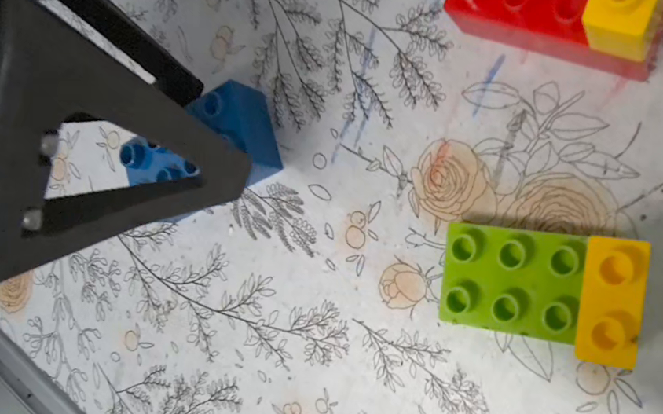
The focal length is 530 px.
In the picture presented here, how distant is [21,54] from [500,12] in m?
0.12

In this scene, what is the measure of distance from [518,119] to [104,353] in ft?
0.73

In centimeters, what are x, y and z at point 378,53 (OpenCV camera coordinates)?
(1.9, -5.2, 20.4)

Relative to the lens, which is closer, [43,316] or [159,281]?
[159,281]

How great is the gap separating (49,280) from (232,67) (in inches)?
5.93

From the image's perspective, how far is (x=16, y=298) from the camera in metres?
0.32

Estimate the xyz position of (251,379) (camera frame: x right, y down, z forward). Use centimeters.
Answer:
(-3.2, 6.9, 22.8)

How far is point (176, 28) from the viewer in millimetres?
261

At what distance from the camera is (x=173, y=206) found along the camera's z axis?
186mm

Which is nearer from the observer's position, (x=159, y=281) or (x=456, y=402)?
(x=456, y=402)

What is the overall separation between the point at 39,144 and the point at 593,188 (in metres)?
0.15

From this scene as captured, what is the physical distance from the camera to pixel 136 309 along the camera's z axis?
0.27 metres

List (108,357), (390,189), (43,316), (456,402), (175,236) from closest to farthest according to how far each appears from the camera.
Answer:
(456,402), (390,189), (175,236), (108,357), (43,316)

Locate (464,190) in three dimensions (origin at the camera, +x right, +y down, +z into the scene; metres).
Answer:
(0.048, -0.005, 0.181)

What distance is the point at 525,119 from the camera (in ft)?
0.56

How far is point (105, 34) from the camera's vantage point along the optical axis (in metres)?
0.21

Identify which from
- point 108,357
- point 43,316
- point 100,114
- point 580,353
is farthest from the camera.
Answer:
point 43,316

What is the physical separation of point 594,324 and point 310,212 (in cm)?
12.0

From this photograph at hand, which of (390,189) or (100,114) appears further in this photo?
(390,189)

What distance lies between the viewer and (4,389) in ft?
1.05

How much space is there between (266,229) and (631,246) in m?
0.14

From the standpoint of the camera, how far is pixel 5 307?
0.32 m

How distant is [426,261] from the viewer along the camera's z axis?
0.19m
